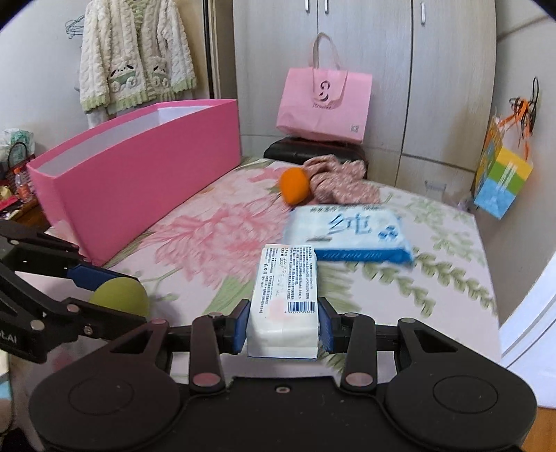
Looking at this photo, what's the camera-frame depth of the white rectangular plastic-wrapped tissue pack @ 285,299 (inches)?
roughly 6 in
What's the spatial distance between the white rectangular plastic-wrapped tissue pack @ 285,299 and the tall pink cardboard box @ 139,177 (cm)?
roughly 21 cm
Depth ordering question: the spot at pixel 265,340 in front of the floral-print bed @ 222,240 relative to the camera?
yes
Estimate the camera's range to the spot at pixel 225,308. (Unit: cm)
roughly 19 cm
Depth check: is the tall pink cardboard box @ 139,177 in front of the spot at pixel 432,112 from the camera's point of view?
yes
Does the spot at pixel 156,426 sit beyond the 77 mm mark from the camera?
no
